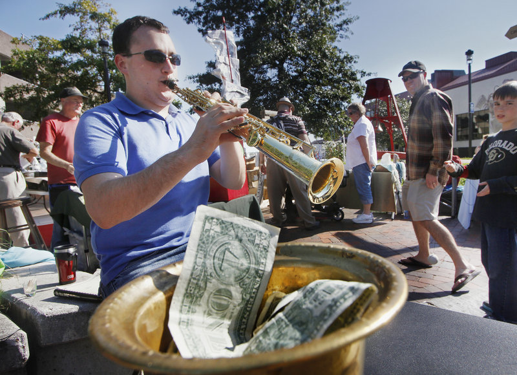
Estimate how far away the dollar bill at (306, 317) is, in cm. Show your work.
Edges: (235, 351), (376, 288)
Real size ≈ 30.2 cm
Apparent size = √((376 - 235)² + (351 - 288)²) = 154 px
Focal length ≈ 320 px
Depth = focal length · real size / apparent size = 320 · 30.2 / 154 = 62.8 cm
